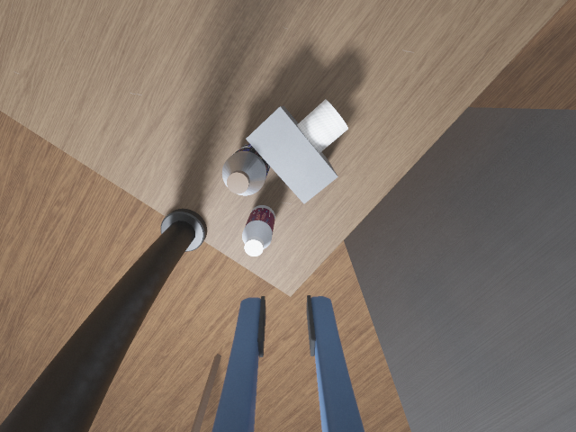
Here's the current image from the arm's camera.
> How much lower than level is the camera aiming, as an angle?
Approx. 68 deg
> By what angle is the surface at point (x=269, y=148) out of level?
Approx. 0 deg
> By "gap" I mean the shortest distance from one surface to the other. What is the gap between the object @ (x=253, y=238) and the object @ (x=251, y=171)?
Approx. 5.6 cm
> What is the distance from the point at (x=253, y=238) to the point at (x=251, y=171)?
Approx. 11.0 cm
